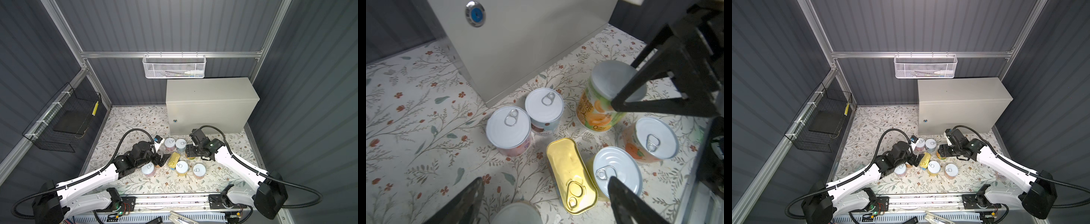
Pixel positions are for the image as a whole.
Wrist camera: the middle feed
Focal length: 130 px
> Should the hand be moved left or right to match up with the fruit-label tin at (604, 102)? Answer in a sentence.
The answer is right.
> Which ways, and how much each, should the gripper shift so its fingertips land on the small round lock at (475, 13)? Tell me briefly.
9.0 centimeters left, 12.2 centimeters up and 14.3 centimeters forward.
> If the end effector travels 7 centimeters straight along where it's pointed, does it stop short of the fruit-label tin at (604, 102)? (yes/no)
yes
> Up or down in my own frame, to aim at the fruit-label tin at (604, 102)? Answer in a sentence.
Go up.
